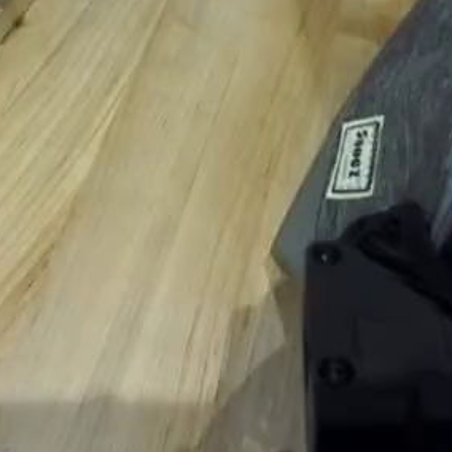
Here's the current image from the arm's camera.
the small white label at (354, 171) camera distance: 9 inches
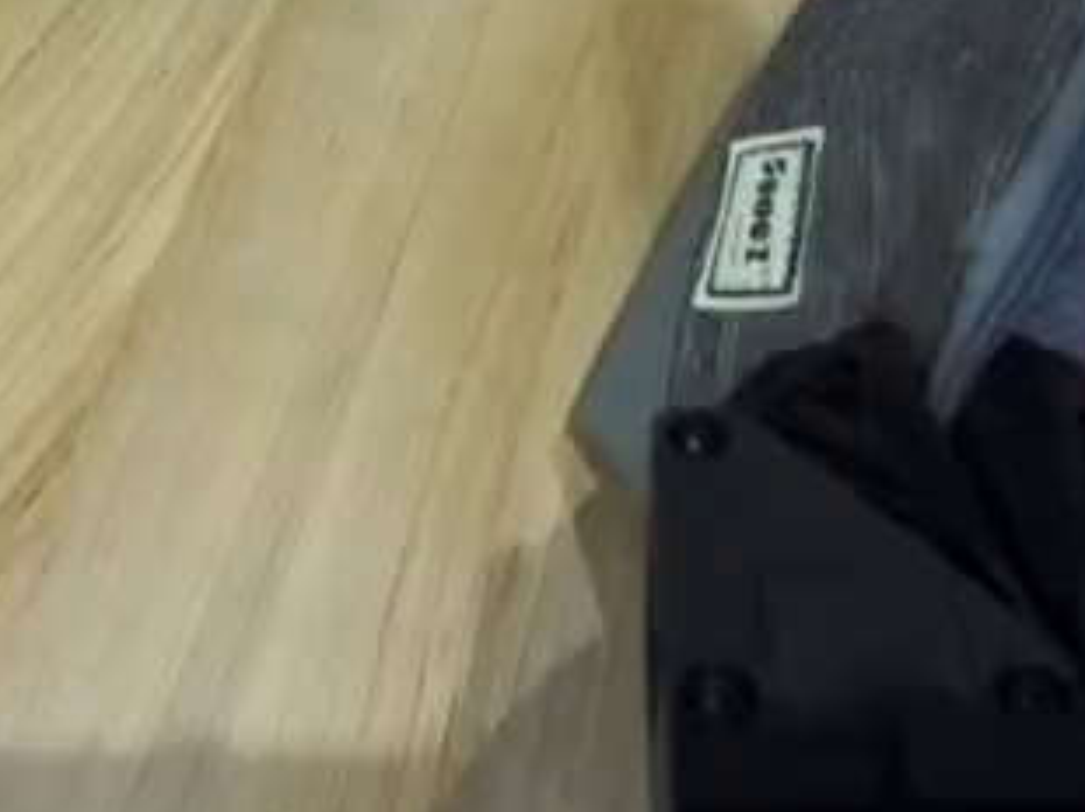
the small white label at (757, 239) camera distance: 9 inches
